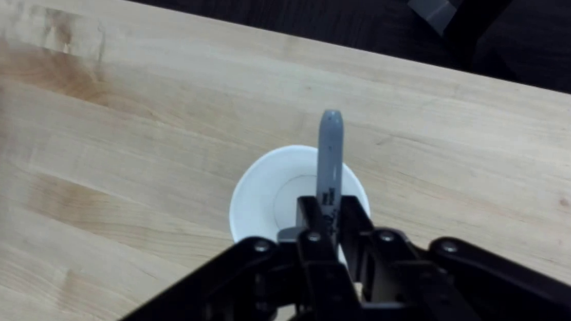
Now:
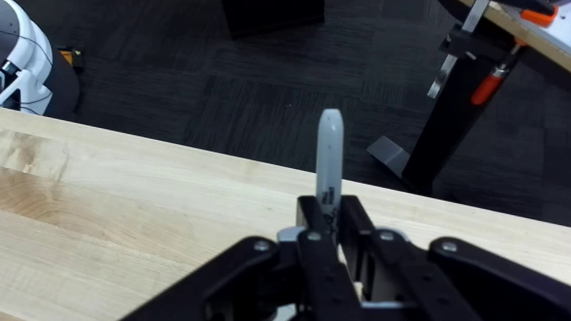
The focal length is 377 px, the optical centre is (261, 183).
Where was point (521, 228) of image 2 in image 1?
[564, 105]
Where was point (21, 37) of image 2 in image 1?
out of view
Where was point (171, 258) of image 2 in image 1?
[216, 136]
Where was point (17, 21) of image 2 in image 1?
out of view
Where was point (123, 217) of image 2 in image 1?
[167, 97]
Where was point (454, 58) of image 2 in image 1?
out of view
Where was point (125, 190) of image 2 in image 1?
[165, 70]
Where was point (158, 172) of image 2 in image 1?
[196, 51]
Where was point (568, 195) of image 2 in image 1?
out of view
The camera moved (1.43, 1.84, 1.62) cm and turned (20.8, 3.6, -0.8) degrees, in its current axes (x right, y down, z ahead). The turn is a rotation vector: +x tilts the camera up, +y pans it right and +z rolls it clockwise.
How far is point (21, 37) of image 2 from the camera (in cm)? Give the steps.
Match in image 1: out of view, so can't triangulate
Estimated depth: about 121.9 cm
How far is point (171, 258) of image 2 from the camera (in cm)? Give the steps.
Match in image 1: (216, 136)
Lens distortion: small
Without the rotation = (216, 136) rotated by (-20.8, -3.6, 0.8) degrees = (190, 274)
Parallax in x = 190 - 171 = 19 px
Pixels from centre = 190 - 261 = -71 px
Depth = (focal length * move right - pixels from centre * move ahead) / parallax = (377 * 1.43 - (-71) * 1.62) / 19 = (539.11 - (-115.02)) / 19 = 654.13 / 19 = 34.4 cm
